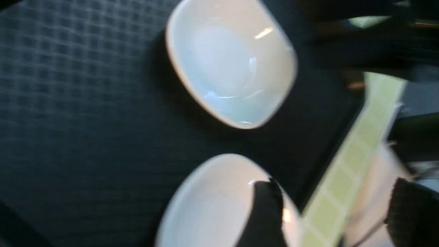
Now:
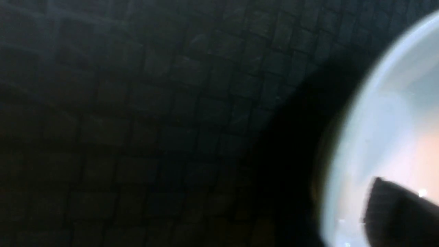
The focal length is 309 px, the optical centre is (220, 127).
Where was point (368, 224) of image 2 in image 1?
on the gripper
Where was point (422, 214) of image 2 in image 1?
on the gripper
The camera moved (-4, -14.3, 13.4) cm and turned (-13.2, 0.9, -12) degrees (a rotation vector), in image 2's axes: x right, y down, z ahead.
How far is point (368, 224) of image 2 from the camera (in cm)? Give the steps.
Match in image 1: it moves with the camera, so can't triangulate
Depth: about 11.9 cm
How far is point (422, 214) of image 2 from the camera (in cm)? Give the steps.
Match in image 1: it moves with the camera, so can't triangulate
Depth: about 9.4 cm
